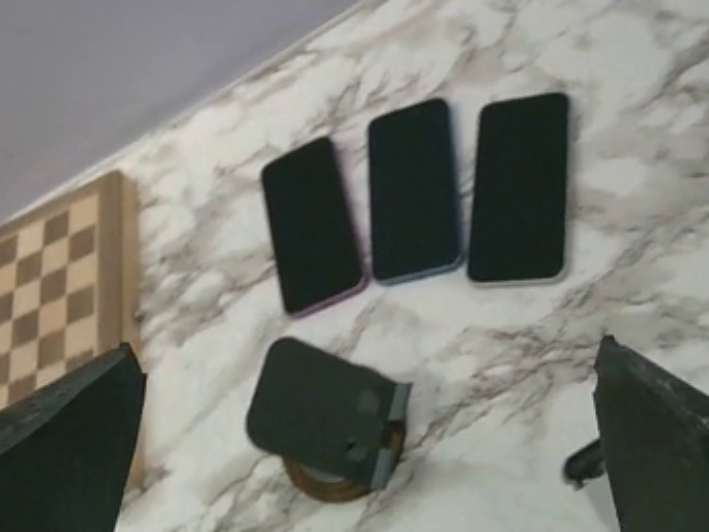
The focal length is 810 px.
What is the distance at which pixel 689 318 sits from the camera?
47.4 centimetres

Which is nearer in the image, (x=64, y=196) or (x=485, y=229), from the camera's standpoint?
(x=485, y=229)

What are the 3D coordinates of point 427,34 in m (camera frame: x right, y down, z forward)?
(0.061, -0.193, 0.672)

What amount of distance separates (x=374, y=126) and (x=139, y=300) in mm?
245

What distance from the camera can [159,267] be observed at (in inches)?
27.53

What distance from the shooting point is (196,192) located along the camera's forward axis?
2.352 ft

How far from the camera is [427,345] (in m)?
0.55

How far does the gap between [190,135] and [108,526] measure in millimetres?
648

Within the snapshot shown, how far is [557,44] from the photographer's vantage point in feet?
1.99

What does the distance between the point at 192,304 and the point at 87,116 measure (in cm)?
22.6

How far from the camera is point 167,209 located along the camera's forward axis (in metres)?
0.73

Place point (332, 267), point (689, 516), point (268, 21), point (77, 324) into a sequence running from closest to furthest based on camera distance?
point (689, 516) → point (332, 267) → point (77, 324) → point (268, 21)

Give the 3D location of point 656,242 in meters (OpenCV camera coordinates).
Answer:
(0.192, -0.015, 0.504)

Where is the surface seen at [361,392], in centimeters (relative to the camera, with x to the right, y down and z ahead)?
(0.5, 7.8, 50.4)

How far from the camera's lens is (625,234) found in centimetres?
51.6

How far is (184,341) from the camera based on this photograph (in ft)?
2.14

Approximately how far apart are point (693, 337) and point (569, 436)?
0.09 m

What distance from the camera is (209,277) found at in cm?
66.7

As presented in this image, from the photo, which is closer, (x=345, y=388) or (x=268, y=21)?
(x=345, y=388)

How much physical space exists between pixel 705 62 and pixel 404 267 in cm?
25.1

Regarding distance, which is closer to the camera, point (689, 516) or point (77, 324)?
point (689, 516)

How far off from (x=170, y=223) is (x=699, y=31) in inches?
17.84

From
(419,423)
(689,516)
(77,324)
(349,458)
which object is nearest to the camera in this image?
(689,516)
